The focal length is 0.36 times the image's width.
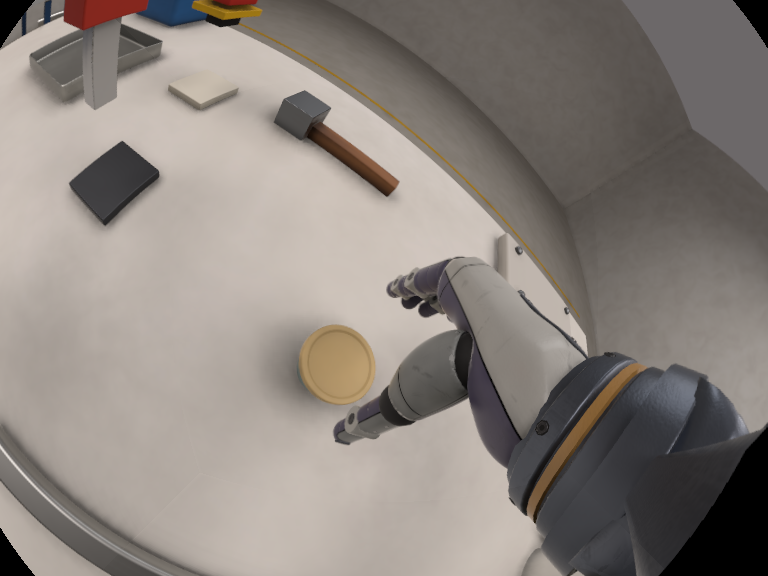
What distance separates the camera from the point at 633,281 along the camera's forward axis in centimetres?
380.4

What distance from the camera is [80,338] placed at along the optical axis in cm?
13.1

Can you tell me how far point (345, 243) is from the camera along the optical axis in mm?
350

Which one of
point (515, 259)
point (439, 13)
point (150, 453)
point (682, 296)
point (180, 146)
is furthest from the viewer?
point (439, 13)

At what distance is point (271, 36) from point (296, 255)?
3.47 m

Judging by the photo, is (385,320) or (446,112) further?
(446,112)

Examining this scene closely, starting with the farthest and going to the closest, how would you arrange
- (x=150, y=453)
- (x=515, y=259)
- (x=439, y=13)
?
(x=439, y=13)
(x=515, y=259)
(x=150, y=453)

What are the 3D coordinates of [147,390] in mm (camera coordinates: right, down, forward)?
(-204, 89, 161)

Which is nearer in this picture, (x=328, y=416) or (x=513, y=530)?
(x=328, y=416)

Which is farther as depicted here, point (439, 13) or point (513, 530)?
point (439, 13)

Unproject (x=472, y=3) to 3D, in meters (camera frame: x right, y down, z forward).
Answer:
(1.989, -6.394, 3.475)

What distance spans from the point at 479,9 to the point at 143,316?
7523mm

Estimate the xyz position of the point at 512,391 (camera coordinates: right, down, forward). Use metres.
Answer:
(0.036, 0.029, 0.068)

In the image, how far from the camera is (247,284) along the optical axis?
256mm

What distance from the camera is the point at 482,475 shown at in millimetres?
330

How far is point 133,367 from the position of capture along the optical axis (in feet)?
0.52

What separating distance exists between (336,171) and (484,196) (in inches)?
116.23

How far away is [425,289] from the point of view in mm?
168

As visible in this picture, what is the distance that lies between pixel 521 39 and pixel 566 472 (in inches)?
295.37

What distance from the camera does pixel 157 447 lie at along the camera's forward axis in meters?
0.15

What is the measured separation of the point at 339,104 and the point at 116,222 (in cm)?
47.5

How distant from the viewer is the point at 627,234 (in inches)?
171.26

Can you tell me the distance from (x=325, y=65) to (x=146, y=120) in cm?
297.9
